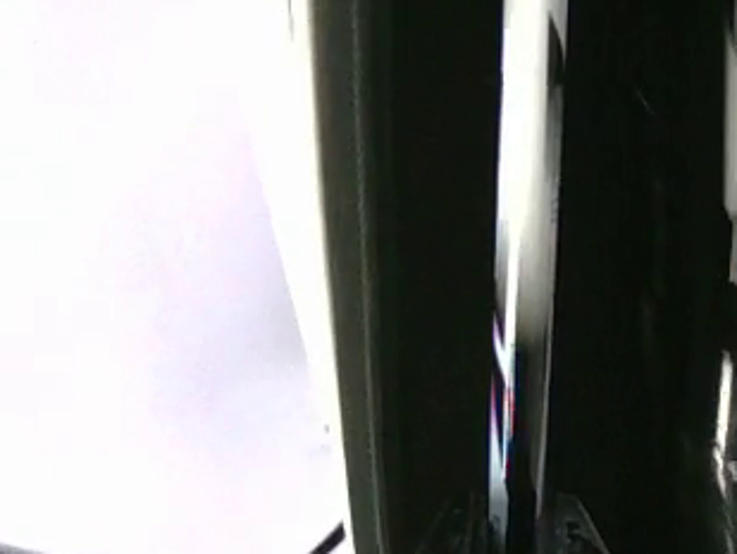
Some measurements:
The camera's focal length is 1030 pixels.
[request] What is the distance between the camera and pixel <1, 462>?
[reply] Depth: 756 mm.
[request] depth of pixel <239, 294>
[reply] Pixel <239, 294> sits about 776 mm away.
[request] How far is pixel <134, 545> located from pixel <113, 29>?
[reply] About 370 mm.
